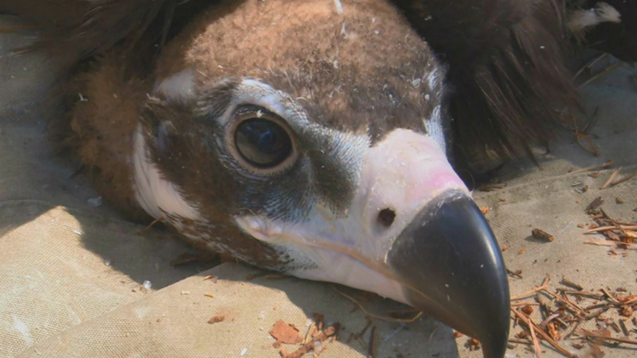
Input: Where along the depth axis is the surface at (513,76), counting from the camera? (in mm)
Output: 318 millimeters
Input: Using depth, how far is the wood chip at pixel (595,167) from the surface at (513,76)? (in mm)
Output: 46 millimeters
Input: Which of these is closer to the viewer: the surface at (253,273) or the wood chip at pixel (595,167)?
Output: the surface at (253,273)
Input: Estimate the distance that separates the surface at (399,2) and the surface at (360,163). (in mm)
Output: 65 millimeters
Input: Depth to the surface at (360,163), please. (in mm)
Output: 261 millimeters
